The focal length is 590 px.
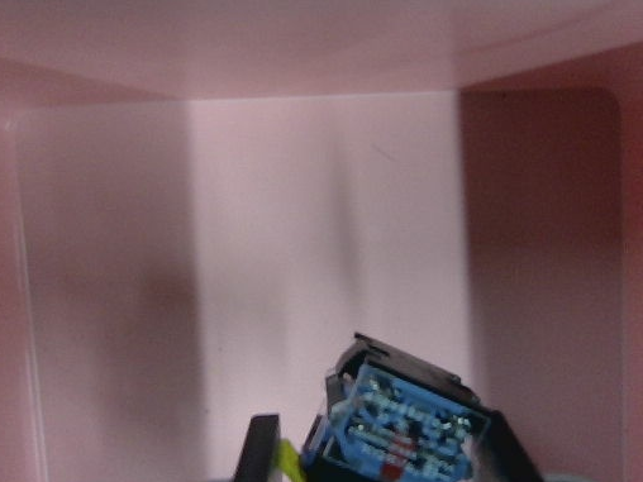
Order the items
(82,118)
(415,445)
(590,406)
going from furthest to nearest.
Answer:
(590,406), (82,118), (415,445)

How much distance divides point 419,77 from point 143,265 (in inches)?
4.63

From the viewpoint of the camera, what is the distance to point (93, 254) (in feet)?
0.697

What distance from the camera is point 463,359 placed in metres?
0.225

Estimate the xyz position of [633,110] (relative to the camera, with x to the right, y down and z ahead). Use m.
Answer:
(0.116, -0.048, 0.215)

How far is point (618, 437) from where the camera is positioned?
0.231 meters

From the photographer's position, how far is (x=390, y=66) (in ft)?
0.593

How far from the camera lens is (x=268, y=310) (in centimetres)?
21.9

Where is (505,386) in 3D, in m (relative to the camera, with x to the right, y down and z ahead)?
(0.071, 0.056, 0.227)

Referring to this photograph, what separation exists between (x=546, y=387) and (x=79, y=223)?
18.6 cm

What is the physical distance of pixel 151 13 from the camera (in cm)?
13.2

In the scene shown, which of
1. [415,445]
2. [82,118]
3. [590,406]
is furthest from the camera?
[590,406]

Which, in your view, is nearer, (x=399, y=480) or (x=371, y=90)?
(x=399, y=480)

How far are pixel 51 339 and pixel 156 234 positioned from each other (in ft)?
0.175

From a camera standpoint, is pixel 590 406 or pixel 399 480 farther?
pixel 590 406

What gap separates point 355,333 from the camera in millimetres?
221

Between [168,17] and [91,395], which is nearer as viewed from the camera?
[168,17]

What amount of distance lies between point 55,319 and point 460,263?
150 mm

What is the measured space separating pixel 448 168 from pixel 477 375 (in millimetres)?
80

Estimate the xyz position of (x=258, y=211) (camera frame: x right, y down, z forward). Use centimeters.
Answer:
(-2.3, -1.1, 21.6)

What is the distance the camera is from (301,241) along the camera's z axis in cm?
21.7

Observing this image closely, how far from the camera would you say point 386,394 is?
0.135 metres
